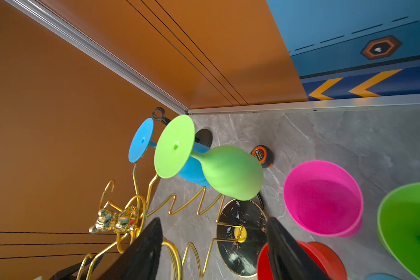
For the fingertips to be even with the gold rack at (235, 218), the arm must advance 21.5 centimeters.
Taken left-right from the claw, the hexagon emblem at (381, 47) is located 27.6 centimeters to the right.
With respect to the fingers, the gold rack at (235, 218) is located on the right.
